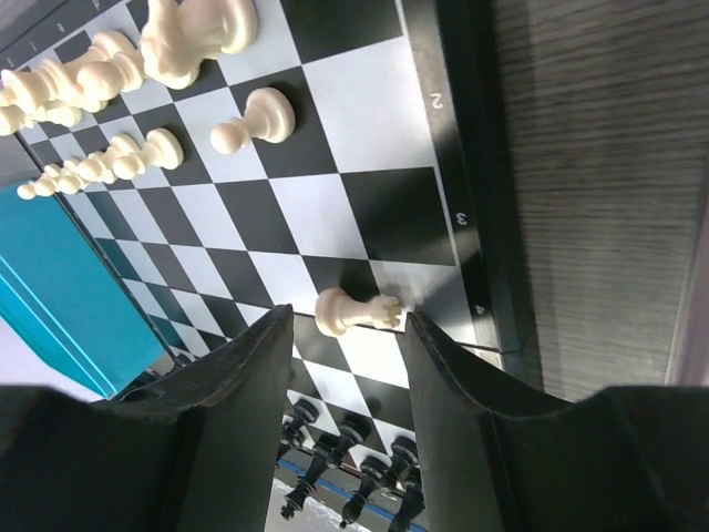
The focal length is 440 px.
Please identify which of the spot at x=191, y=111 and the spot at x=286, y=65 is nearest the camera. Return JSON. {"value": "spot at x=286, y=65"}
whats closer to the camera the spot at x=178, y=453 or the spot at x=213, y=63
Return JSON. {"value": "spot at x=178, y=453"}
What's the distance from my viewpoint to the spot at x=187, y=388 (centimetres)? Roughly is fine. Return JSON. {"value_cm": 8}
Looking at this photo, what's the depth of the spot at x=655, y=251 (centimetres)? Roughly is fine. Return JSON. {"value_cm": 11}
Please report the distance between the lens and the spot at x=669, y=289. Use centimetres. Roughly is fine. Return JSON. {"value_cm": 11}
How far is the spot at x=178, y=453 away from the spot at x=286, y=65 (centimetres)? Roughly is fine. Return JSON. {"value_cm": 10}
